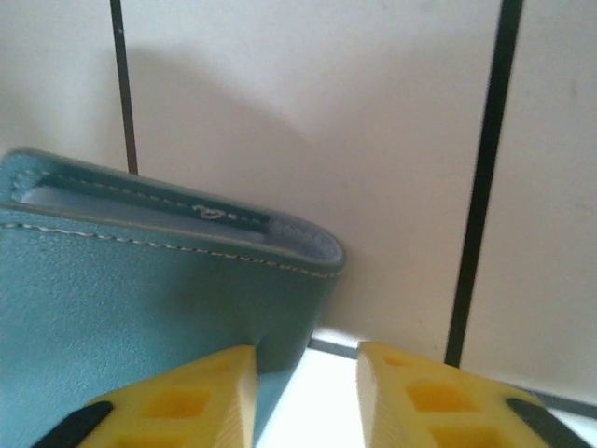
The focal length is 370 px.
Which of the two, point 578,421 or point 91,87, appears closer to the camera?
point 578,421

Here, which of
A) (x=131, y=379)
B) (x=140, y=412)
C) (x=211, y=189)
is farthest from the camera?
(x=211, y=189)

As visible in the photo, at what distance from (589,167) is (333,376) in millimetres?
82

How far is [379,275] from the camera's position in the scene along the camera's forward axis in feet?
0.313

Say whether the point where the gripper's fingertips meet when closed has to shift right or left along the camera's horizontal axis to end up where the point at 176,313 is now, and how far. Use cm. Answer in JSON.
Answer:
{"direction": "left", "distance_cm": 2.8}

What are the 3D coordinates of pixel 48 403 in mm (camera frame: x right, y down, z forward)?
(-56, 39, 82)

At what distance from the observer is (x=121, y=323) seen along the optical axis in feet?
0.251

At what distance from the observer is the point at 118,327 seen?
7.7 cm

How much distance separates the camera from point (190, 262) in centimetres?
7.6

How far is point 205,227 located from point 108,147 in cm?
5.2

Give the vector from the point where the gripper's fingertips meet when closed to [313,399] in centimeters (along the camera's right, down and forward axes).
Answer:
(0.3, 1.8, 2.0)

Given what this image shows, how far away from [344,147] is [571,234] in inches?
2.07

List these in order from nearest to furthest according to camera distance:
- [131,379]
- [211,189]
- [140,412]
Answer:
[140,412], [131,379], [211,189]

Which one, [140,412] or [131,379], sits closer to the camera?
[140,412]

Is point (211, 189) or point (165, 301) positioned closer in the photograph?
point (165, 301)

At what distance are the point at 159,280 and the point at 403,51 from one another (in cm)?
7.1

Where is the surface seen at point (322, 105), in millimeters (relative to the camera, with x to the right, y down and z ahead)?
(6, -30, 89)

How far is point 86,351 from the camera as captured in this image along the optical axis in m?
0.077

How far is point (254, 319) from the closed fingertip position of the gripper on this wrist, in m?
0.020

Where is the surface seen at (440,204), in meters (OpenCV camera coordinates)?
(0.033, -0.005, 0.085)

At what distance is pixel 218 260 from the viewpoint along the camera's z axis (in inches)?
3.03

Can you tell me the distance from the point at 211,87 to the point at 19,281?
0.064 meters

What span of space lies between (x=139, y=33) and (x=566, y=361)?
0.137m

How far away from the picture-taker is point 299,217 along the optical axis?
0.099 meters

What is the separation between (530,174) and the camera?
7.7 cm

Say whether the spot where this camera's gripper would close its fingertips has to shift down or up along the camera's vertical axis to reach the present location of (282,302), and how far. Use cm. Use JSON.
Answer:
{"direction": "up", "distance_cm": 1.7}

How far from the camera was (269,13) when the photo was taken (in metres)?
0.088
